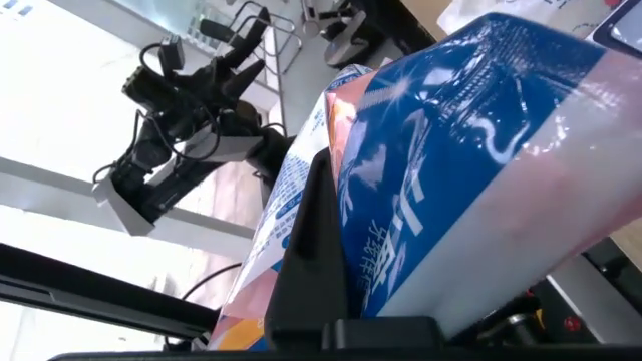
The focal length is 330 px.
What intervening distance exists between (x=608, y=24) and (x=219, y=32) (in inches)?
134.32

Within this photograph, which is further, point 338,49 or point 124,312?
point 338,49

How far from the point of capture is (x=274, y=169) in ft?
2.094

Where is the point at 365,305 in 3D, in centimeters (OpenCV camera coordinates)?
(1.0, 2.9, 7.2)

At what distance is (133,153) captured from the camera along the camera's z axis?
562 mm

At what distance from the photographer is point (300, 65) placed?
10.302 ft

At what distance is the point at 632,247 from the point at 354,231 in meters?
0.394

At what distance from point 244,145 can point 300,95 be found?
2396 mm

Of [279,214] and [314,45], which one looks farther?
[314,45]

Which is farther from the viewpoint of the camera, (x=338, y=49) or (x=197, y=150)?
(x=338, y=49)

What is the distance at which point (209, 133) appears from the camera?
0.552 m

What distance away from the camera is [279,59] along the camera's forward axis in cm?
369.5

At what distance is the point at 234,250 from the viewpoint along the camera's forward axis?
78.26 inches

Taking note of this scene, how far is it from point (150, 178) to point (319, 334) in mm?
650

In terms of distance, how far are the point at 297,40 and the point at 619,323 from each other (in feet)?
11.231

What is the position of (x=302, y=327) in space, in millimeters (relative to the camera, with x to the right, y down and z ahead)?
(-4, 30, 64)

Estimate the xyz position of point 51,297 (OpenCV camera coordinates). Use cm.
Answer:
(-22.6, 10.0, 26.7)

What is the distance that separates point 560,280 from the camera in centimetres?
80.8

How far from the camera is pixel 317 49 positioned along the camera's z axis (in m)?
2.962

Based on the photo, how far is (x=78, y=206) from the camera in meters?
1.543

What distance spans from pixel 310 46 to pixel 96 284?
123.86 inches

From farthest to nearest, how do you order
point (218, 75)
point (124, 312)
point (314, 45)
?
point (314, 45) → point (218, 75) → point (124, 312)

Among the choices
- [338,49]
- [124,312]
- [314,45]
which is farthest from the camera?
[314,45]
